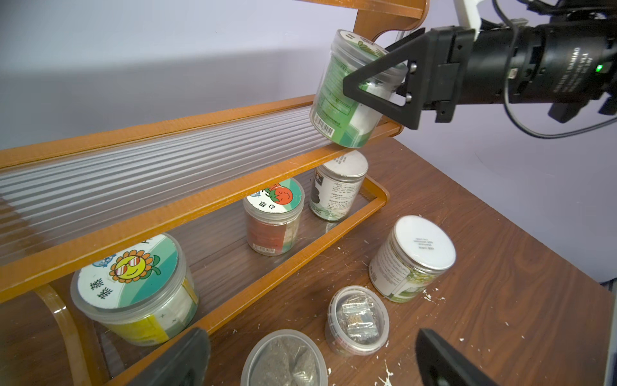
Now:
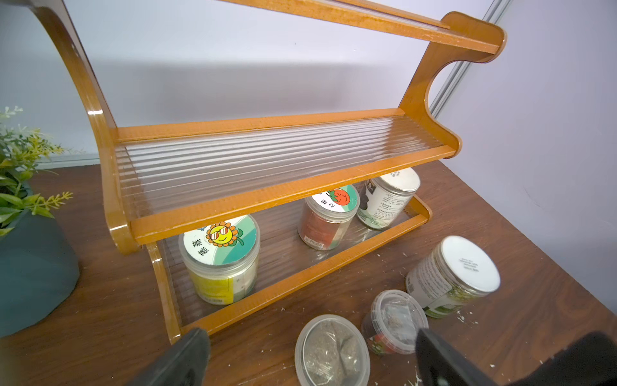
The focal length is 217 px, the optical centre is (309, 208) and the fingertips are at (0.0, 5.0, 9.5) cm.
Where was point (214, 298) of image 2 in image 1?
[143, 340]
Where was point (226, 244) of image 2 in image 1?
[137, 278]
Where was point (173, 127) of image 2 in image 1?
[48, 146]
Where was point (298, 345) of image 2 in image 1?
[243, 376]
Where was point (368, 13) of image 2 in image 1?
out of view
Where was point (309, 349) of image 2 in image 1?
[257, 376]
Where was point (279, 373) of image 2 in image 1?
out of view
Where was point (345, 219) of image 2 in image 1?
[291, 219]
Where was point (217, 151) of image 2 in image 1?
[113, 168]
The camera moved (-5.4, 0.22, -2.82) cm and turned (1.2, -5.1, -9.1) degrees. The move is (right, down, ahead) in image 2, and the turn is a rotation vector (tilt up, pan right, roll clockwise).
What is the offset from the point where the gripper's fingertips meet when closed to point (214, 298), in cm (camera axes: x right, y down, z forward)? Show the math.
Match in image 1: (143, 340)
Lens distortion: small
Without the rotation = (143, 340) rotated by (-1.2, 5.1, 9.1) degrees = (152, 312)
Disparity in x = 152 − 214 = -62 px
Pixels from centre = 152 − 309 = -157 px
Depth = (focal length × move right − pixels from centre × move ahead) ÷ disparity = (217 × (-5.4) − (-157) × (-2.82)) ÷ (-62) = (-1171.8 − 442.74) ÷ (-62) = -1614.54 ÷ (-62) = 26.0 cm
Right of the camera ≈ -11.3 cm
Down from the camera ≈ 10.0 cm
From the fingertips = (right, down, depth) − fingertips = (-11.3, 10.0, 26.0) − (0.0, 5.0, 9.5) = (-11.3, 5.0, 16.5) cm
Between the fingers? no
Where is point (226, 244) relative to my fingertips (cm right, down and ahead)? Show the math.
Match in image 1: (137, 278)
Lens distortion: small
Without the rotation = (137, 278) rotated by (-1.2, 5.1, 9.1) degrees = (157, 253)
Disparity in x = 157 − 226 = -69 px
Pixels from centre = 157 − 309 = -152 px
Depth = (focal length × move right − pixels from centre × move ahead) ÷ disparity = (217 × (-5.4) − (-152) × (-2.82)) ÷ (-69) = (-1171.8 − 428.64) ÷ (-69) = -1600.44 ÷ (-69) = 23.2 cm
Right of the camera ≈ -8.9 cm
Down from the camera ≈ 3.6 cm
From the fingertips = (right, down, depth) − fingertips = (-8.9, 3.6, 23.2) − (0.0, 5.0, 9.5) = (-8.9, -1.4, 13.7) cm
Between the fingers? no
